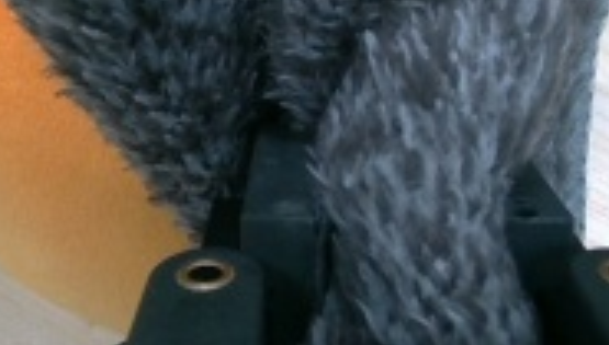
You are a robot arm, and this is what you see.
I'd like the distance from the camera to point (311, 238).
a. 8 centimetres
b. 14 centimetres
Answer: a
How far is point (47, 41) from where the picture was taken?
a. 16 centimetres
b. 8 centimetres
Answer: b
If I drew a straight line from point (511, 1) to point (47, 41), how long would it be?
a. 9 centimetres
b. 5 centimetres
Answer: b
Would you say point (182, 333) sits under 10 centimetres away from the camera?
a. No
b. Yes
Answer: b
